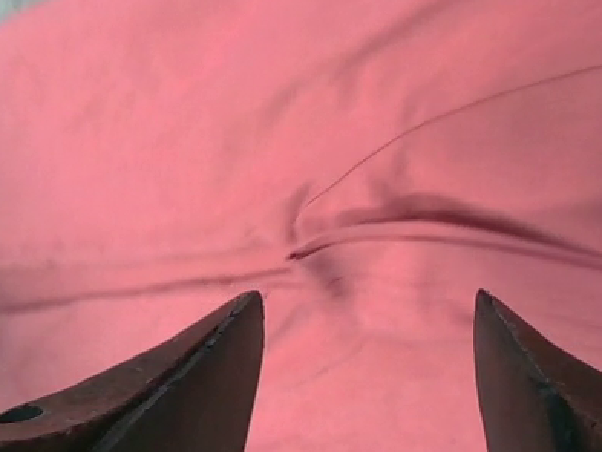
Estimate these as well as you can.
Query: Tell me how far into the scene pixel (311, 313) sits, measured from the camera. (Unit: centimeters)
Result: Roughly 26.0 centimeters.
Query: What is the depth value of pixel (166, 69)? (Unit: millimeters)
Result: 261 millimeters.
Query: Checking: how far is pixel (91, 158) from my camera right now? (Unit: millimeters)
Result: I'd estimate 306 millimeters.
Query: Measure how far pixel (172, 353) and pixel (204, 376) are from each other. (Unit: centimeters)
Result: Looks like 0.7 centimeters.
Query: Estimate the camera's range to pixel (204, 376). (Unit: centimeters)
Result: 10.6 centimeters from the camera.
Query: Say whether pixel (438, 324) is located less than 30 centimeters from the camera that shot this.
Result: Yep.
